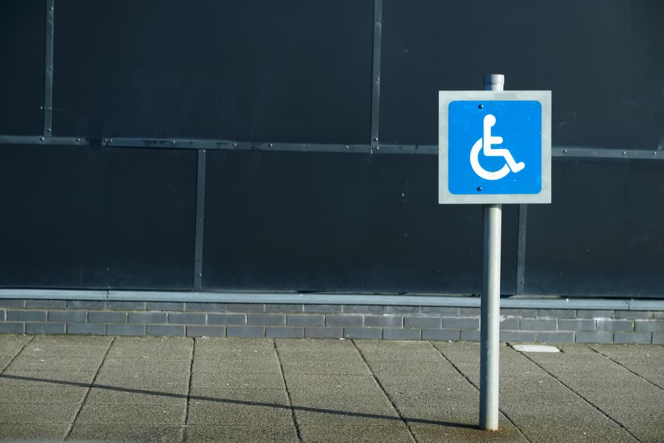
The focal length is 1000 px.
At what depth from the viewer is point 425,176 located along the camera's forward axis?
8.58 meters

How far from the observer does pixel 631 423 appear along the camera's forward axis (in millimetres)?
6211

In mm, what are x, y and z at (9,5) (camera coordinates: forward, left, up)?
(8273, 2664, 1783)

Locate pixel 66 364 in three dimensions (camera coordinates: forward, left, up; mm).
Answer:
(7387, 1962, -1053)

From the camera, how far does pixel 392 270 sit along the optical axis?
28.3ft

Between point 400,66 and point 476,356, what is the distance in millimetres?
2531

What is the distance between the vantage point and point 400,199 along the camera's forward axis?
8.59 meters

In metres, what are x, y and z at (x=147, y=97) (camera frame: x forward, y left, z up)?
(8.44, 1.56, 1.05)

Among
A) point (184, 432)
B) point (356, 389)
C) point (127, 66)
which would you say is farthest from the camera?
point (127, 66)

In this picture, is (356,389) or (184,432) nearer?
(184,432)

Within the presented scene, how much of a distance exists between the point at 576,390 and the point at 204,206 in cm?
341

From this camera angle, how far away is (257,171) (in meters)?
8.52

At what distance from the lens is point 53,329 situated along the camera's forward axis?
841 centimetres

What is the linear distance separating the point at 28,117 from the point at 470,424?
15.0ft

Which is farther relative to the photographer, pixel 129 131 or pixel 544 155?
pixel 129 131

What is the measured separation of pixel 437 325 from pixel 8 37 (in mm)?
4348

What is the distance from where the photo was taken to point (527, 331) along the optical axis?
28.6 feet

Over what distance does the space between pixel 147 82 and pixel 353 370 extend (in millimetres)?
3004

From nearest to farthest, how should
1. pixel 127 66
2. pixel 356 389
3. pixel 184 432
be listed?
1. pixel 184 432
2. pixel 356 389
3. pixel 127 66

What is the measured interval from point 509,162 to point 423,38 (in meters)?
2.97

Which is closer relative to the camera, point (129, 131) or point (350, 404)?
point (350, 404)

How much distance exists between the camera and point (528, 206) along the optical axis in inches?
342

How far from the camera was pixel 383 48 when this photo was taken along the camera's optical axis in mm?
8531
